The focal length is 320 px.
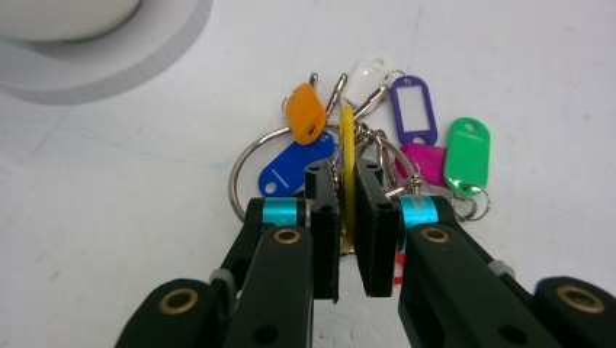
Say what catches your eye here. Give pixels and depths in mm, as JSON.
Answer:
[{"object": "mat", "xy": [109, 218], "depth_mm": 169}]

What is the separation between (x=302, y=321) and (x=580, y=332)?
0.137 ft

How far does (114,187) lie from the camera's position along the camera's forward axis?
6.92 inches

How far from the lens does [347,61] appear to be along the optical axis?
0.200 meters

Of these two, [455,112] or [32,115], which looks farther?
[32,115]

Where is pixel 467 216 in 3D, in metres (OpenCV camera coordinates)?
(0.078, 0.021, 0.155)

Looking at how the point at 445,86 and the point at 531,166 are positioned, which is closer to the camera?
the point at 531,166

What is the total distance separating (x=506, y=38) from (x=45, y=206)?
0.292 m

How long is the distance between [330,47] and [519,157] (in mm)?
128

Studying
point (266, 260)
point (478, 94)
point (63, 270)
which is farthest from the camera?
point (478, 94)

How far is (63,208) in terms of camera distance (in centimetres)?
17.3

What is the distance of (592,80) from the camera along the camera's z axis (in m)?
0.183

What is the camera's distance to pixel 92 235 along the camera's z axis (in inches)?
6.52

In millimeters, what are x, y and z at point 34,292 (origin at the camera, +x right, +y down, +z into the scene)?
(-136, 59, 156)

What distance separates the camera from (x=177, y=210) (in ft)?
0.550

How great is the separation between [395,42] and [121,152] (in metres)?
0.182

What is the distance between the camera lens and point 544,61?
0.190 m

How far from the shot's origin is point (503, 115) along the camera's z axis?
0.178 meters
